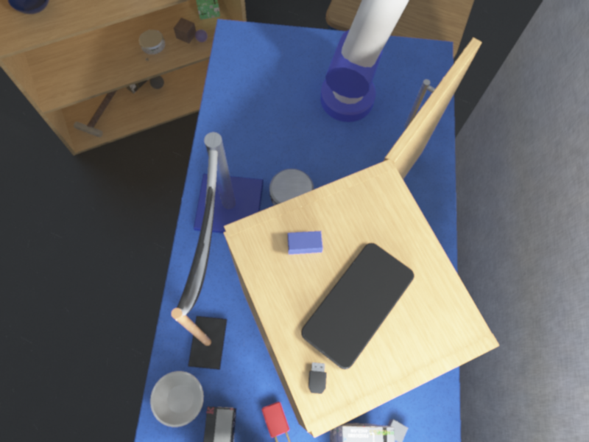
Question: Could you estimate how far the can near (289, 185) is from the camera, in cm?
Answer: About 95.0 centimeters

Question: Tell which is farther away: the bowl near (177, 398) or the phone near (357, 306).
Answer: The bowl

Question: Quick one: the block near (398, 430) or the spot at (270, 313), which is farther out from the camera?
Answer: The block near (398, 430)

